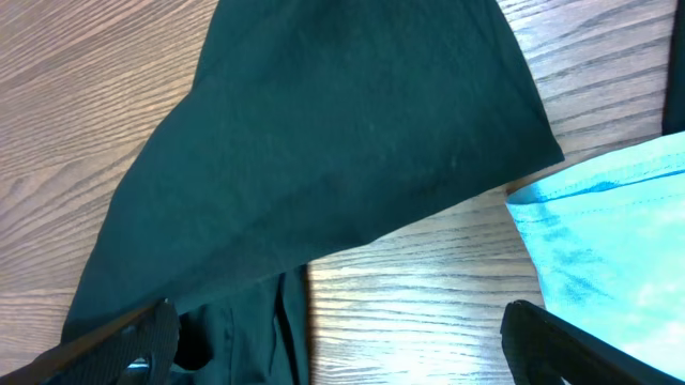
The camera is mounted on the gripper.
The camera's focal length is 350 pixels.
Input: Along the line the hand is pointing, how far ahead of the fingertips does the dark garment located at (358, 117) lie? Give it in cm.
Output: about 14.1 cm
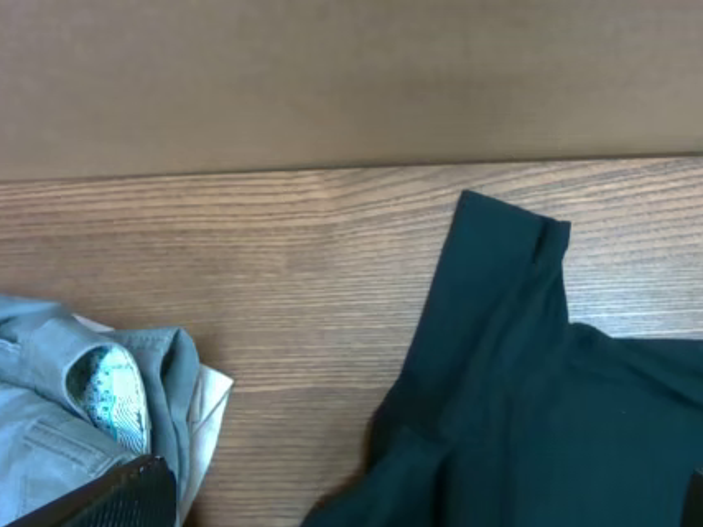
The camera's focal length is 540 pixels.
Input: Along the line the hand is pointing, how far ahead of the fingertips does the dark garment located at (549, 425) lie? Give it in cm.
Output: about 20.4 cm
